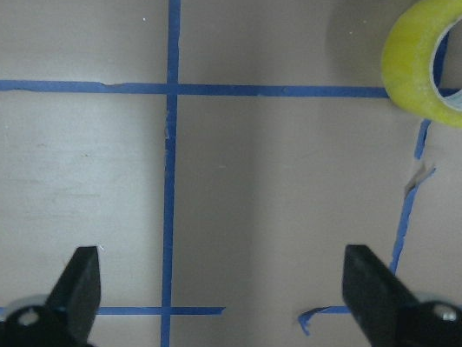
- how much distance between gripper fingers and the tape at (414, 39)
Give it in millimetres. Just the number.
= 260
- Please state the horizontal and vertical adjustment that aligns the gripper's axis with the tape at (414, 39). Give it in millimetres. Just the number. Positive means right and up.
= (159, 95)
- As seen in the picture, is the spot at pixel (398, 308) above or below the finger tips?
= below
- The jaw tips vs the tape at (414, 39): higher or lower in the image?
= lower
